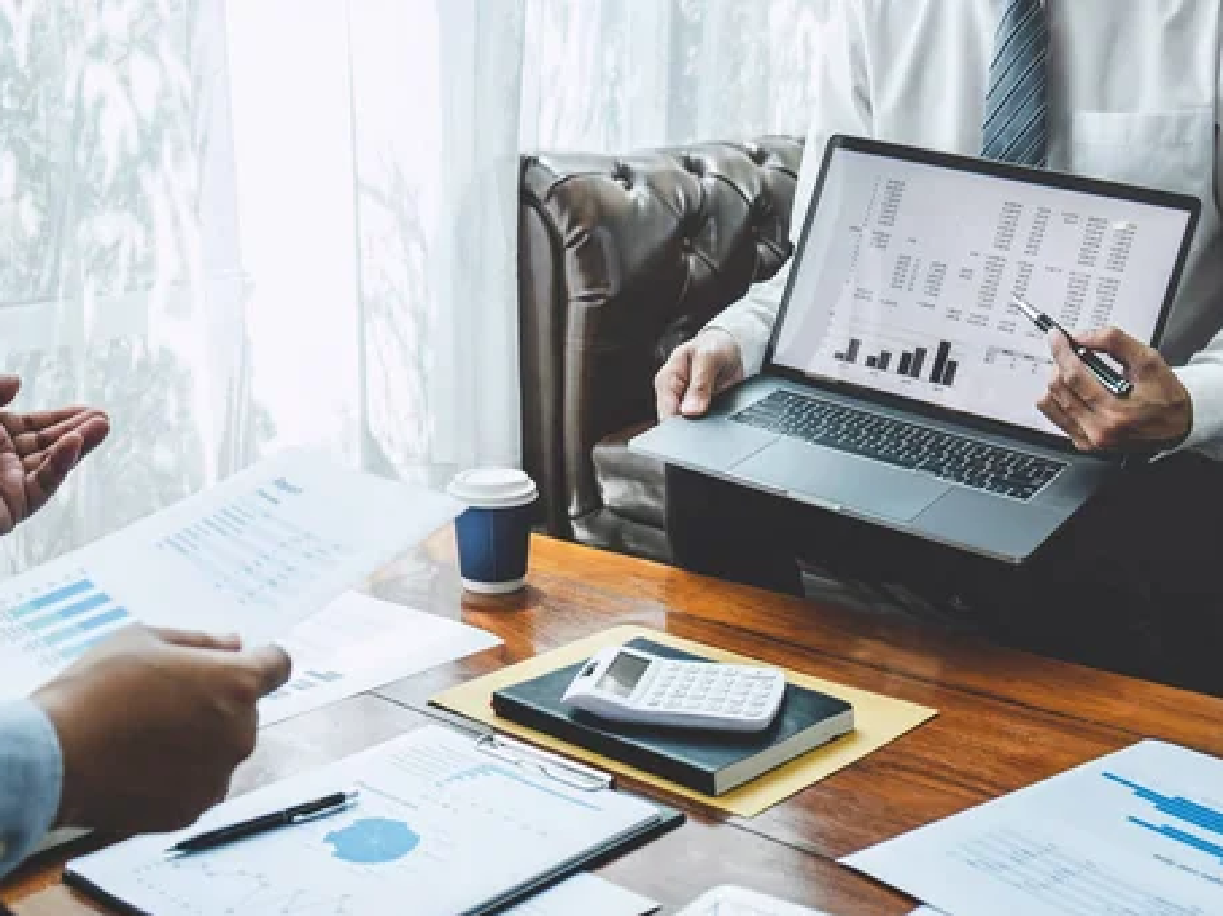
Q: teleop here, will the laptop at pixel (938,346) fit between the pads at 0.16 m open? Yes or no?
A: no
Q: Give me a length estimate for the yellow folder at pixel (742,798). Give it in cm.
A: 30.4 cm
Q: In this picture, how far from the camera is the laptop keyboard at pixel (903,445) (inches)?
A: 70.0 in
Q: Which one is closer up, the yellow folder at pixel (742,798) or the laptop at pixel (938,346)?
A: the yellow folder
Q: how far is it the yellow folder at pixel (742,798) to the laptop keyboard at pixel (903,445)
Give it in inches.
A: 20.2 in
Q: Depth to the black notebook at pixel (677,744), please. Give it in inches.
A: 54.2 in
